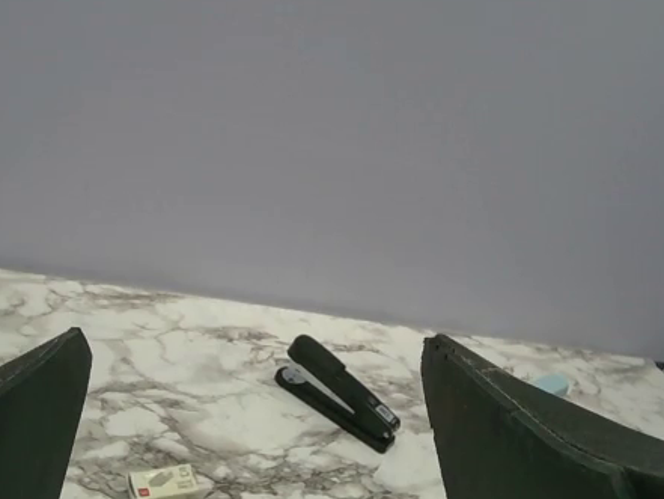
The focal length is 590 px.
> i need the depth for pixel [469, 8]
About 70.8 centimeters.
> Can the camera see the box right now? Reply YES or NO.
YES.
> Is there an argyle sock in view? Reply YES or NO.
NO.
